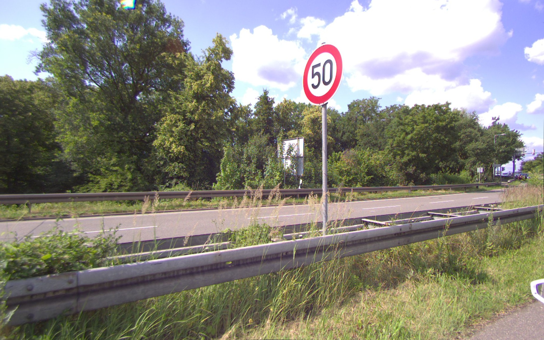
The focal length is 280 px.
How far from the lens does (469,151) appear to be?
40.4 m

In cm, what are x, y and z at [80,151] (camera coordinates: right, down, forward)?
(-1331, -136, 1912)

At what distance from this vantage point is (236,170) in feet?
53.6

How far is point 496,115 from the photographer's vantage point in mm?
55734

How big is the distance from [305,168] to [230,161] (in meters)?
5.99

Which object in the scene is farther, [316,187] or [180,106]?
[180,106]

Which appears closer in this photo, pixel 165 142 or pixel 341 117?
pixel 165 142

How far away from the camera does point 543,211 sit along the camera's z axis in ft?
22.8

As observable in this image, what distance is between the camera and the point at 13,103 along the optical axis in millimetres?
21331

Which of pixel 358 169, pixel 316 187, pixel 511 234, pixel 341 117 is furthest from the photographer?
pixel 341 117

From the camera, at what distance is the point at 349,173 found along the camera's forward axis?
25768 mm

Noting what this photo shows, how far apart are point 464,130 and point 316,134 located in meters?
21.0

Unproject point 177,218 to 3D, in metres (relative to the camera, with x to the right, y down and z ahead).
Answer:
(-3.26, 1.49, 9.39)

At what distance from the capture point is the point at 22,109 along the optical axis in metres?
21.5

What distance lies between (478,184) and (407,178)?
12.2 metres

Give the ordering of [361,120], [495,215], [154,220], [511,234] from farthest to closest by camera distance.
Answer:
[361,120]
[154,220]
[511,234]
[495,215]

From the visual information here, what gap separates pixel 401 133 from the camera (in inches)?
1133

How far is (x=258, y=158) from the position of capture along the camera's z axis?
18.4 metres

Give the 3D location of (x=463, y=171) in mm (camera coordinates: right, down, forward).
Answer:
(25181, -15, 37010)

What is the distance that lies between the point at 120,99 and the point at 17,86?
6.97 metres

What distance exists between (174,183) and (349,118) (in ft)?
157

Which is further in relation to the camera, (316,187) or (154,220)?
(316,187)

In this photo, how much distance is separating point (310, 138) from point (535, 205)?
38.9m
